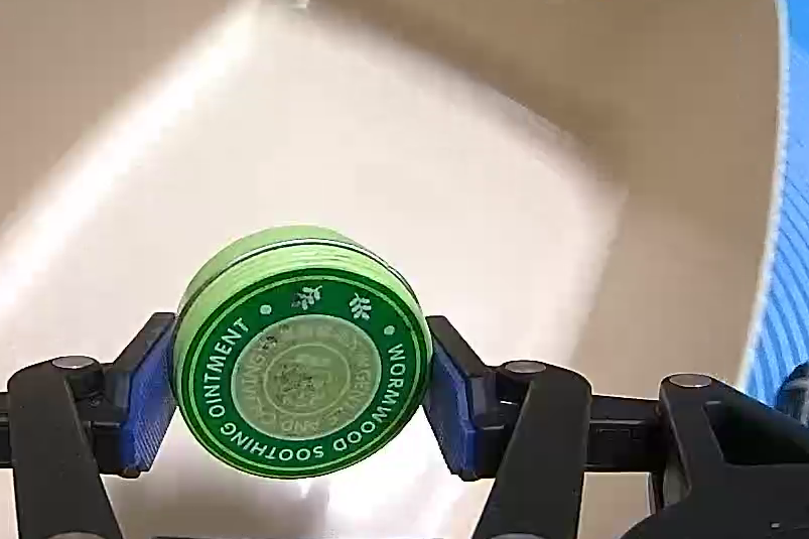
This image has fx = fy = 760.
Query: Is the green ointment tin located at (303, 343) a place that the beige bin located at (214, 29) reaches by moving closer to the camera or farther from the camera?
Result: Closer.
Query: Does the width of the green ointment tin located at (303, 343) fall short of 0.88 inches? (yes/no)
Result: No.
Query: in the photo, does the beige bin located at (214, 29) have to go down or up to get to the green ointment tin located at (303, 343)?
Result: Down.
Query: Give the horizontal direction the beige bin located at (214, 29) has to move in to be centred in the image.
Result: Right.
